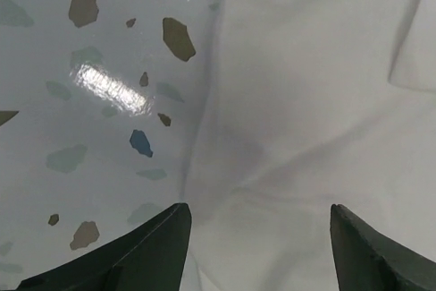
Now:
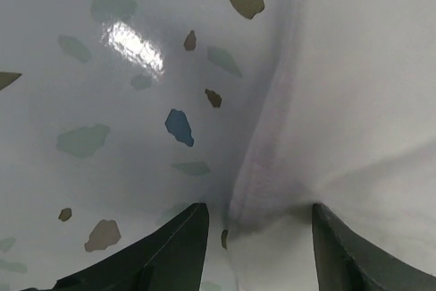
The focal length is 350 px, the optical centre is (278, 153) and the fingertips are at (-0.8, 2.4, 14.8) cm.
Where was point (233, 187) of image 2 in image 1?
[184, 186]
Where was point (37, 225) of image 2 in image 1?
[30, 230]
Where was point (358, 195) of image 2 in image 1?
[285, 185]
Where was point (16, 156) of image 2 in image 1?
[14, 174]
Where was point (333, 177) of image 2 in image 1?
[262, 173]
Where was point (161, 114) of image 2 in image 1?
[126, 134]
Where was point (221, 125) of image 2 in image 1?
[172, 139]
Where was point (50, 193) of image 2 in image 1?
[41, 203]
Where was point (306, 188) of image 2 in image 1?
[242, 183]
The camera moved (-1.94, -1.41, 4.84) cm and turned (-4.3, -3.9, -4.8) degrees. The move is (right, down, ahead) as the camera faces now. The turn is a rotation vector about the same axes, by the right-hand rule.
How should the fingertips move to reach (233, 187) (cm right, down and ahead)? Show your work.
Match in image 1: (184, 186)
Lens distortion: small
Corrected for the turn = (184, 186) rotated by (4.3, 3.9, 4.8) degrees = (208, 153)
Shift in y = 153 - 187 = -34 px
Pixels from centre = 153 - 153 = 0 px
Depth = (focal length * move down - pixels from centre * move ahead) / shift = (350 * (-1.41) - 0 * 4.84) / (-34) = (-493.5 - 0) / (-34) = -493.5 / (-34) = 14.5 cm
Right of the camera = (x - centre x) * depth / focal length = (233 - 278) * 14.5 / 350 = -1.9 cm
Down from the camera = (y - centre y) * depth / focal length = (187 - 153) * 14.5 / 350 = 1.4 cm
Offset = (right, down, depth) - fingertips = (-1.9, 1.4, 14.5) - (-0.8, 2.4, 14.8) = (-1.1, -1.0, -0.3) cm
Between the fingers? maybe
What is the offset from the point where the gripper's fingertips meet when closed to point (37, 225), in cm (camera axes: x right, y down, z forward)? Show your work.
Match in image 1: (30, 230)
Lens distortion: small
Corrected for the turn = (30, 230) rotated by (4.3, 3.9, 4.8) degrees = (63, 181)
Shift in y = 181 - 225 = -44 px
Pixels from centre = 181 - 153 = 28 px
Depth = (focal length * move down - pixels from centre * move ahead) / shift = (350 * (-1.41) - 28 * 4.84) / (-44) = (-493.5 - 135.52) / (-44) = -629.02 / (-44) = 14.3 cm
Right of the camera ~ -10.0 cm
Down from the camera ~ 3.0 cm
Offset = (right, down, depth) - fingertips = (-10.0, 3.0, 14.3) - (-0.8, 2.4, 14.8) = (-9.2, 0.6, -0.5) cm
Between the fingers? no
